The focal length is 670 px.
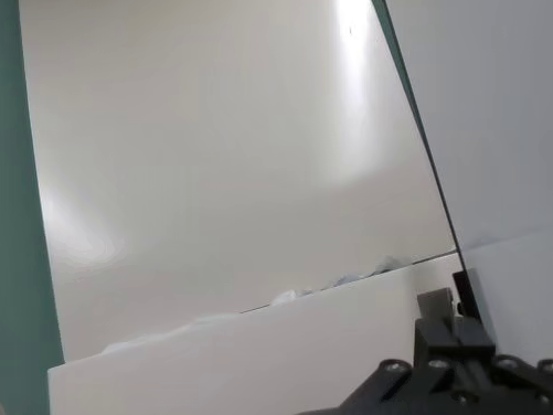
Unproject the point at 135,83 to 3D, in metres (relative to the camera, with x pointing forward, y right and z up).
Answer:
(1.462, -0.306, 0.269)

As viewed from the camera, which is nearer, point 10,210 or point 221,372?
point 221,372

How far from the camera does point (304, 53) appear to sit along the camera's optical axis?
1.386 meters

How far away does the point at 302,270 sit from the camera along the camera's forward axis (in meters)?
1.237

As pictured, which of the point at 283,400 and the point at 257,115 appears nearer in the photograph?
the point at 283,400

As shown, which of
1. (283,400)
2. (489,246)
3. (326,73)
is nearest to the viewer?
(489,246)

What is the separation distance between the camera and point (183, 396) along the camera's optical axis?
1.087 metres

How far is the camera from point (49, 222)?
1402 millimetres

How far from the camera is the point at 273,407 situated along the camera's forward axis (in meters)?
1.038

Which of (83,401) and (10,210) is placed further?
(10,210)

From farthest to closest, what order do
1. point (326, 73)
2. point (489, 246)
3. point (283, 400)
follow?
point (326, 73) → point (283, 400) → point (489, 246)

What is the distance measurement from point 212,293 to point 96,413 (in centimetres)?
29.7

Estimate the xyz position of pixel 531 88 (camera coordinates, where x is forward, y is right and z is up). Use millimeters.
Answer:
(428, 162, 75)

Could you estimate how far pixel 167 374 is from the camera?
1.108 m

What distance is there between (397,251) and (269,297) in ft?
0.821

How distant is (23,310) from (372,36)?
971 mm

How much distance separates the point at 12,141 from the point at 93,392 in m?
0.748

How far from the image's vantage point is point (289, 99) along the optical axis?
4.463 feet

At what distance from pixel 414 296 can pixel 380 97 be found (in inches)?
17.87

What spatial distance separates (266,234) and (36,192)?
515mm

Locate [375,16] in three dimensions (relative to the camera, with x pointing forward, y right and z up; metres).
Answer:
(1.386, 0.203, 0.392)

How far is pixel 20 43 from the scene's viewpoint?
1.652 meters

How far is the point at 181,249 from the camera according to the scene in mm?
1314
